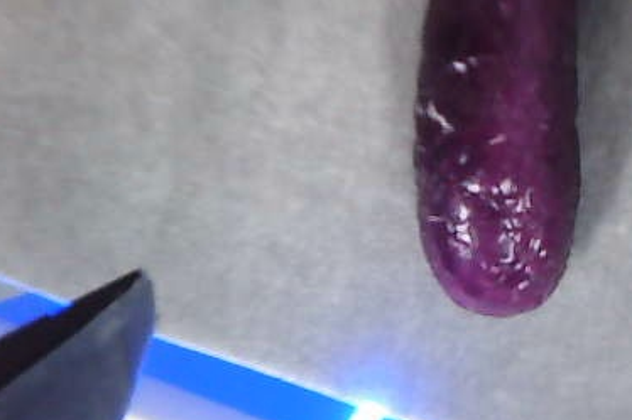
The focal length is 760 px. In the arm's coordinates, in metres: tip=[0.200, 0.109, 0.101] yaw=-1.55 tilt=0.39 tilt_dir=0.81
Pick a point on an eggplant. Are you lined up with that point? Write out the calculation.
Eggplant: pixel (506, 61)
Spot straight below the gripper: (494, 250)
Gap right in the picture ≈ 0.002 m
Gap up in the picture ≈ 0.043 m
Picture right, in the arm's axes = (cos(yaw), sin(yaw)) = (cos(-1.55), sin(-1.55)) = (0.021, -1.000)
Picture up, in the arm's axes = (-sin(yaw), cos(yaw)) = (1.000, 0.021)
Move = gap right * picture right + gap up * picture up = 0.002 * (0.021, -1.000) + 0.043 * (1.000, 0.021) = (0.043, -0.001) m
New position = tip + move = (0.200, 0.109) + (0.043, -0.001) = (0.243, 0.108) m
Distance to move = sqrt(0.043^2 + (-0.001)^2) = 0.043 m
Lined up (within 0.02 m)? 0.043 >= 0.02, so no
